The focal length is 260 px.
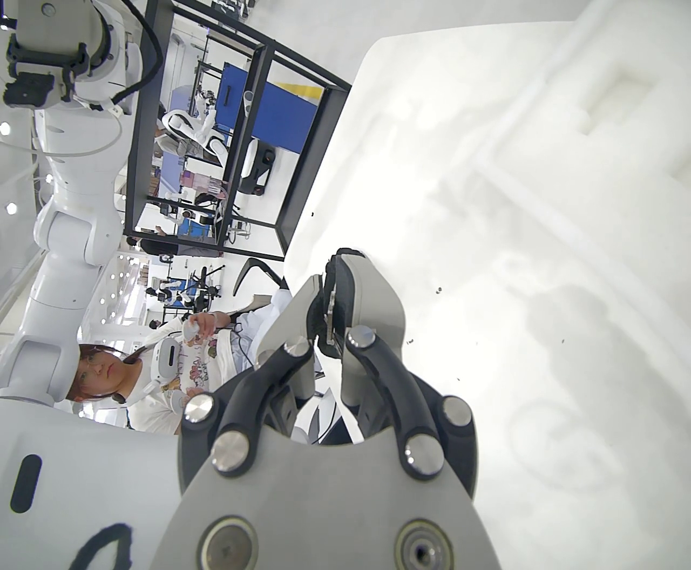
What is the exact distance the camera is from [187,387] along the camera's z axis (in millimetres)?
836

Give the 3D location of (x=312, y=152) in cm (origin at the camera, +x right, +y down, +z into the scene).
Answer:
(-11.2, -58.3, 120.0)

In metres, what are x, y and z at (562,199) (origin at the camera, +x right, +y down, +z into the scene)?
(0.182, -0.062, 0.194)

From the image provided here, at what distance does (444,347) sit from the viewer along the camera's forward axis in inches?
12.20

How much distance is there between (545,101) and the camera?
211mm

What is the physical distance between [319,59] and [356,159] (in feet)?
8.078

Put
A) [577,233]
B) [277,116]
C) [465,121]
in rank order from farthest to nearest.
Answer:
[277,116], [465,121], [577,233]

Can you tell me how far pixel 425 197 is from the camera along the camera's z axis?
1.186ft

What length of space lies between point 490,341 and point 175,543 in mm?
294

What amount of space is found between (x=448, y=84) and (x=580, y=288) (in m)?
0.319

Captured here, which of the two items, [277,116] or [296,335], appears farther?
[277,116]

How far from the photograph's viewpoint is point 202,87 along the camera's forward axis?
137.93 inches

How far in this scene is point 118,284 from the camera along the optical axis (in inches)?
174.80

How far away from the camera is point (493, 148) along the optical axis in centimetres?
24.5

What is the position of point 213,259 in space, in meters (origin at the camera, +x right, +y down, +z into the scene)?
(-2.106, -0.293, 4.398)

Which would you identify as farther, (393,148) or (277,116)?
(277,116)

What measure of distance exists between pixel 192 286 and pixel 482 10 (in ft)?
15.710

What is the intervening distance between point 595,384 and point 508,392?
73 mm

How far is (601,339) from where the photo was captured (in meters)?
0.190

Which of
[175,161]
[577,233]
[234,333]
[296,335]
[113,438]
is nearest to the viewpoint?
[296,335]

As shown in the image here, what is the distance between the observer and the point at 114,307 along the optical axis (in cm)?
432.7

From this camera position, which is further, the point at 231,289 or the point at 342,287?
the point at 231,289

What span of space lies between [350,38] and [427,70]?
2.061m
